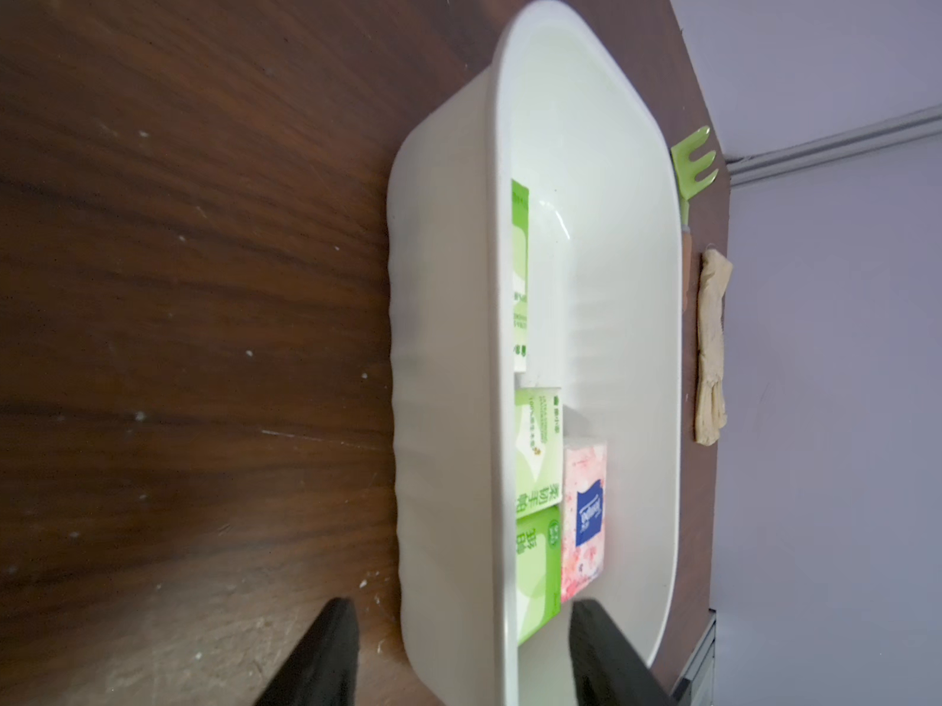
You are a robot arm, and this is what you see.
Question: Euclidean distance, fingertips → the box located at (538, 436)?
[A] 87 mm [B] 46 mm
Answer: A

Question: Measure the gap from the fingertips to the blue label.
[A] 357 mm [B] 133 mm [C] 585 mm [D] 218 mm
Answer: B

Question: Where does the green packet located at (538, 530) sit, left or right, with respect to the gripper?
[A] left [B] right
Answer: B

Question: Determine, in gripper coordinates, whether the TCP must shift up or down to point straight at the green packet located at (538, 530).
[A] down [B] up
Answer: A

